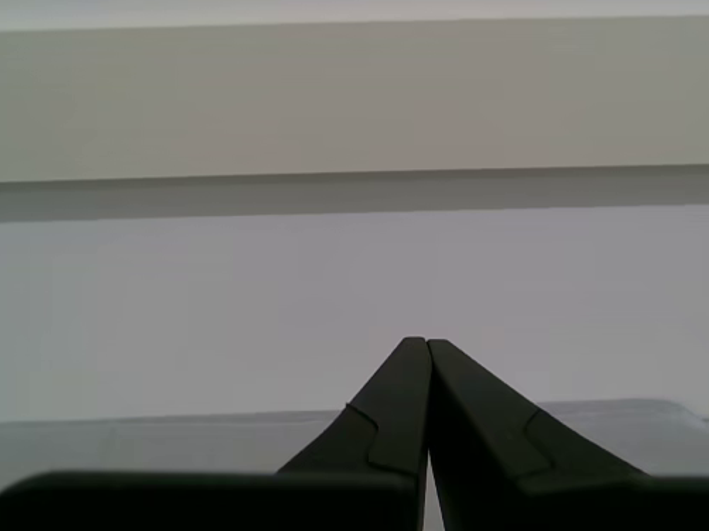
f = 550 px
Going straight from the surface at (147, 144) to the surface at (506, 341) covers 16 in.
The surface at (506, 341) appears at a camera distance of 23 in.
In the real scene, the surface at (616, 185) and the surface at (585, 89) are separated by 5 in, point to point.
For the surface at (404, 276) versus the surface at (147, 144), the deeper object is the surface at (404, 276).
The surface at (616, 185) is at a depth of 20 in.
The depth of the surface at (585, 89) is 16 in.
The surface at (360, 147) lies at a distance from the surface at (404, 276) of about 6 in.
